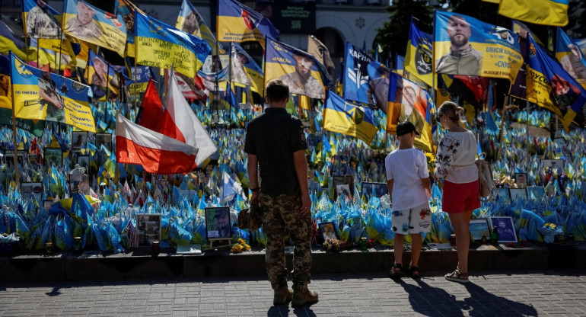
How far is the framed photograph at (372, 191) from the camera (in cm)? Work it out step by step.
Opposite edges: (361, 190), (387, 190)
Real size ≈ 35.1 cm
Size in the image = 387 − 361 = 26 px
Focal length ≈ 630 px
Distance from the camera = focal length × real size / size in the image = 630 × 35.1 / 26 = 850.5 cm
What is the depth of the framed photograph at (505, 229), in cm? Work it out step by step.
Opposite edges: (489, 217), (518, 242)
Real size ≈ 40.1 cm
Size in the image = √((518 − 489)² + (242 − 217)²) = 38 px
Distance from the camera = focal length × real size / size in the image = 630 × 40.1 / 38 = 664.8 cm
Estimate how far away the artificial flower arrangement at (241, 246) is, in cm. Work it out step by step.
Opposite edges: (230, 248), (250, 248)
Real size ≈ 19.6 cm
Size in the image = 250 − 230 = 20 px
Distance from the camera = focal length × real size / size in the image = 630 × 19.6 / 20 = 617.4 cm
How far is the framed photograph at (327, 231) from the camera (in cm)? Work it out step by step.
Opposite edges: (318, 231), (336, 231)
Real size ≈ 18.3 cm
Size in the image = 336 − 318 = 18 px
Distance from the camera = focal length × real size / size in the image = 630 × 18.3 / 18 = 640.5 cm
